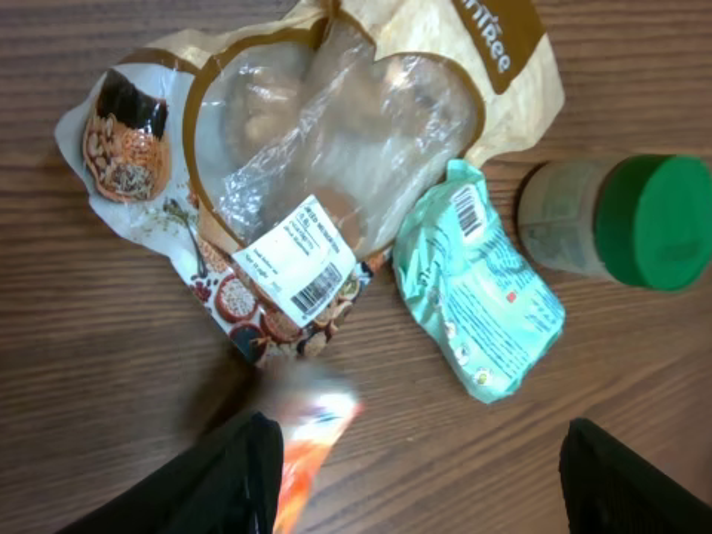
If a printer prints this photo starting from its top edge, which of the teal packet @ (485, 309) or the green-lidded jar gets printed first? the green-lidded jar
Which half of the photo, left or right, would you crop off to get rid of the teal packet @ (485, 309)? right
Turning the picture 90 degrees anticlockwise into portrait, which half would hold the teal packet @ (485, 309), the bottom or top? top
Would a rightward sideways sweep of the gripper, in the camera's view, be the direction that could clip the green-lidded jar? yes
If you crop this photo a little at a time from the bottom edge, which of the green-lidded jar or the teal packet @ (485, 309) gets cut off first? the teal packet
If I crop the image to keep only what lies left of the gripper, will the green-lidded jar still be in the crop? no
